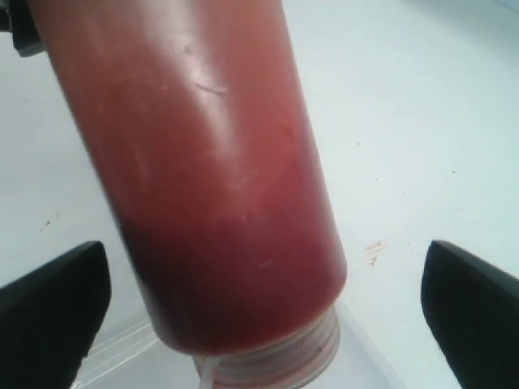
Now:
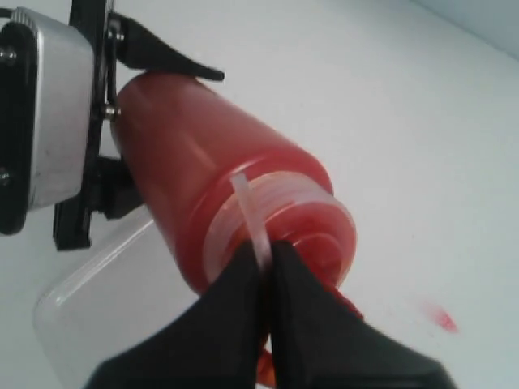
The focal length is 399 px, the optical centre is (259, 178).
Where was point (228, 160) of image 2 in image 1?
moved
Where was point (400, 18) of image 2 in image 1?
out of view
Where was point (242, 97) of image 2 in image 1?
[370, 142]
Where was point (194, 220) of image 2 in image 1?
moved
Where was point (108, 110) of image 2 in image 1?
moved
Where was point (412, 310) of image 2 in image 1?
out of view
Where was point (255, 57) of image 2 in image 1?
[392, 94]
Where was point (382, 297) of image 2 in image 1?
out of view
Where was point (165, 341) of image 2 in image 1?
on the gripper
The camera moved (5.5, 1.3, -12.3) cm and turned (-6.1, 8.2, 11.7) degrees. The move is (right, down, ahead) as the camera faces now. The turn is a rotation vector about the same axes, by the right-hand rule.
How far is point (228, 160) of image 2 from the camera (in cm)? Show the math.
Match in image 1: it moved, so can't triangulate
Depth ≈ 13.7 cm
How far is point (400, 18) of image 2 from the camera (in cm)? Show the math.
Match in image 1: out of view, so can't triangulate
Depth ≈ 52.9 cm
